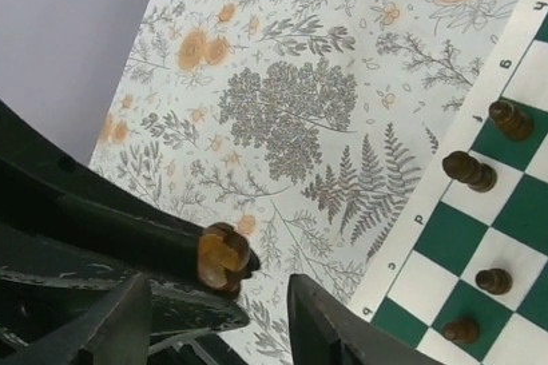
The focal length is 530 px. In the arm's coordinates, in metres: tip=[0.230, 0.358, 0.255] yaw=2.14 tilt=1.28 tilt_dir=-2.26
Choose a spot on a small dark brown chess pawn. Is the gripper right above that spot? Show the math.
Small dark brown chess pawn: at (461, 332)
Going straight down, the gripper lands at: (508, 327)
Offset right in the image ~ -0.020 m
Offset up in the image ~ -0.003 m
Image right, in the arm's axes = (cos(yaw), sin(yaw)) = (cos(2.14), sin(2.14)) = (-0.539, 0.842)
Image up, in the arm's axes = (-sin(yaw), cos(yaw)) = (-0.842, -0.539)
Move = offset right * image right + offset up * image up = -0.020 * (-0.539, 0.842) + (-0.003) * (-0.842, -0.539) = (0.013, -0.015) m
Goal = tip + move = (0.230, 0.358) + (0.013, -0.015) = (0.243, 0.343) m
Length of the move = sqrt(0.013**2 + (-0.015)**2) = 0.01985 m
Lined up (within 0.02 m)? 0.01985 < 0.02, so yes
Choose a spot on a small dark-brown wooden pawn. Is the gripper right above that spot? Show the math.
Small dark-brown wooden pawn: at (493, 281)
Going straight down, the gripper lands at: (508, 327)
Offset right in the image ~ 0.005 m (measured parallel to the ground, though from here the point appears left of the landing spot)
Offset up in the image ~ 0.024 m
Image right, in the arm's axes = (cos(yaw), sin(yaw)) = (cos(2.14), sin(2.14)) = (-0.539, 0.842)
Image up, in the arm's axes = (-sin(yaw), cos(yaw)) = (-0.842, -0.539)
Move = offset right * image right + offset up * image up = 0.005 * (-0.539, 0.842) + 0.024 * (-0.842, -0.539) = (-0.023, -0.009) m
Goal = tip + move = (0.230, 0.358) + (-0.023, -0.009) = (0.207, 0.349) m
Length of the move = sqrt((-0.023)**2 + (-0.009)**2) = 0.025 m
Lined up (within 0.02 m)? 0.025 >= 0.02, so no
